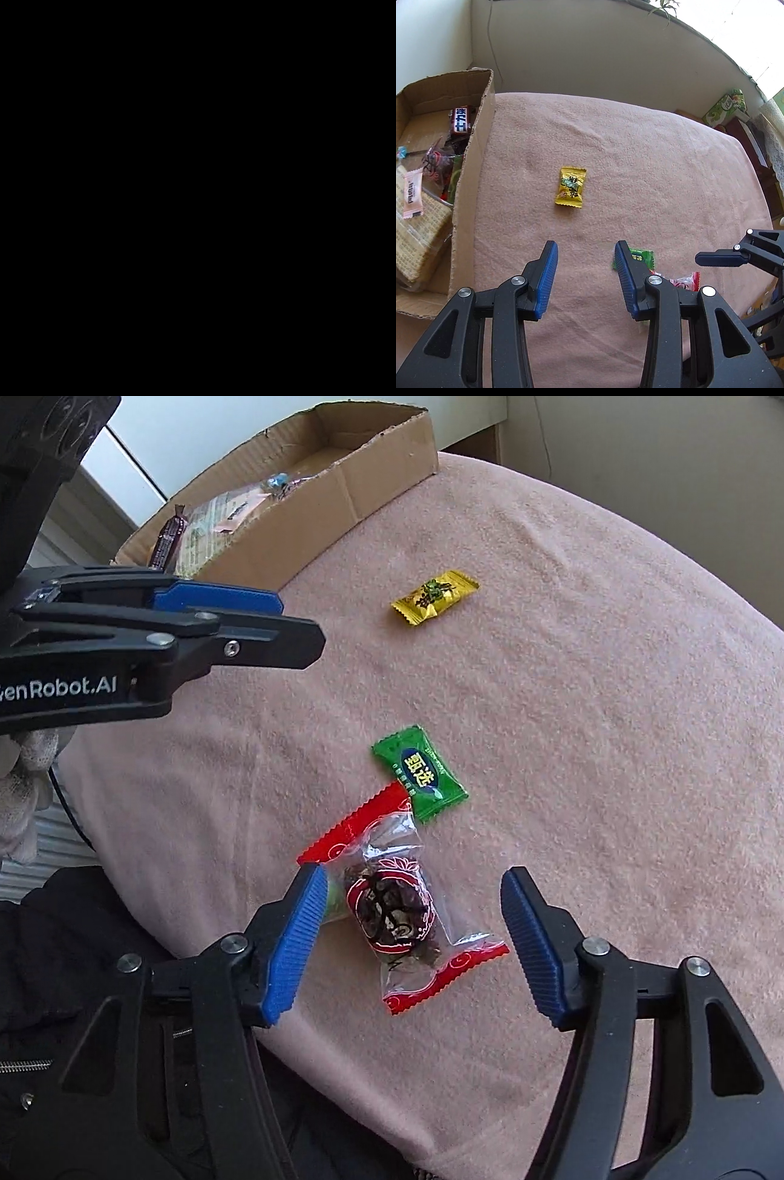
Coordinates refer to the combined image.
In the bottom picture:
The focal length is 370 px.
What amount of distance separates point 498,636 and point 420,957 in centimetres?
16.3

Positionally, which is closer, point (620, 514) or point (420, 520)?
point (420, 520)

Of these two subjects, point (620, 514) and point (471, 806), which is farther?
point (620, 514)

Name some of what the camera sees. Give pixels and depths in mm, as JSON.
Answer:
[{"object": "small green foil candy packet", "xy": [422, 773], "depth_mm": 171}]

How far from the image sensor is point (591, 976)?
67 mm

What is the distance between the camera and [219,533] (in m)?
0.20

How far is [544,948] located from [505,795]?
0.10 meters

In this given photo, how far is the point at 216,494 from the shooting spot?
0.819ft

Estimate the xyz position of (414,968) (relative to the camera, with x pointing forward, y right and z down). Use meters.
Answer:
(0.143, 0.009, 0.075)

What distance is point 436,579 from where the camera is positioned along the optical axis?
7.75 inches

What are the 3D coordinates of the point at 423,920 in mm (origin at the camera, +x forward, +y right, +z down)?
(136, 12, 50)

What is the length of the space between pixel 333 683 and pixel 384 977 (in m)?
0.15

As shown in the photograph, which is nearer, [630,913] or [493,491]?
[630,913]

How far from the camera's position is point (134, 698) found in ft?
0.22

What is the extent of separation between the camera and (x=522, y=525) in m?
0.20

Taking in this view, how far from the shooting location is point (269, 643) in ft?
0.38

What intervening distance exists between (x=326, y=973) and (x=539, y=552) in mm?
271

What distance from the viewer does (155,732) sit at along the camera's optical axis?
224mm
